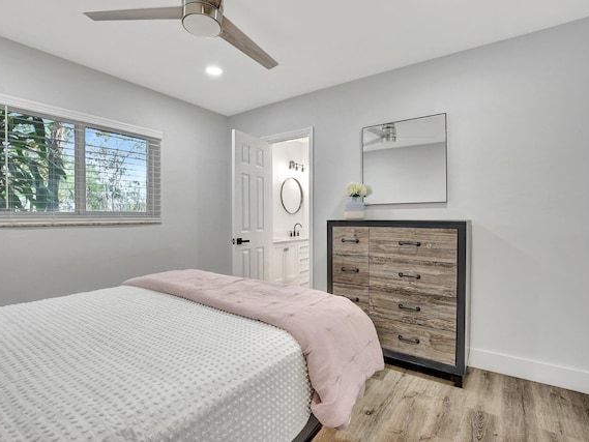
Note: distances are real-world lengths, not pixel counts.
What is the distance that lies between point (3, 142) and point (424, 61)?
11.4ft

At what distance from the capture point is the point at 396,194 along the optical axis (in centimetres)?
273

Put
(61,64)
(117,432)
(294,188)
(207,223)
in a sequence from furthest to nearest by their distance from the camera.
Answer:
(294,188) > (207,223) > (61,64) > (117,432)

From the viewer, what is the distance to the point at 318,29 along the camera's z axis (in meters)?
2.17

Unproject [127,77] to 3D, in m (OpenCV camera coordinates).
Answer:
(-1.62, -1.40, 2.94)

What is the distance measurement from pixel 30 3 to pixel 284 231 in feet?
12.0

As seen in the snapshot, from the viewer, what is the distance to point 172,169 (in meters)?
3.42

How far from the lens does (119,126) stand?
2962 mm

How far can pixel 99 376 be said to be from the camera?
90 centimetres

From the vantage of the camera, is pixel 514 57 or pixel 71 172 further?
pixel 71 172

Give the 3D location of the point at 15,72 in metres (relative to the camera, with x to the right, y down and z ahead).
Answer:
(-2.16, -1.15, 2.36)

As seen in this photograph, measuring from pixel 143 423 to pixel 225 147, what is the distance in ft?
12.1

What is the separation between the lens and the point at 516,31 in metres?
2.15

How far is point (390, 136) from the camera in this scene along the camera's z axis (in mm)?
2763

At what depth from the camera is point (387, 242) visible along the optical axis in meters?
2.35

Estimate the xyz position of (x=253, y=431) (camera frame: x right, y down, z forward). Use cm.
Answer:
(-13, 64, 91)

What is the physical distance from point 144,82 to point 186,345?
2.93 metres

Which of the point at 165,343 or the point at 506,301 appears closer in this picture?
the point at 165,343

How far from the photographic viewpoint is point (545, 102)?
82.9 inches

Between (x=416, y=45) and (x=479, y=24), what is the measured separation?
0.43 meters

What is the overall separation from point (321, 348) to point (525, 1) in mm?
2417

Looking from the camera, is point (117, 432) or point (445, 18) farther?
point (445, 18)

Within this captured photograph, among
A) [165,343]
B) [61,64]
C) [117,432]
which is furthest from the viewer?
[61,64]
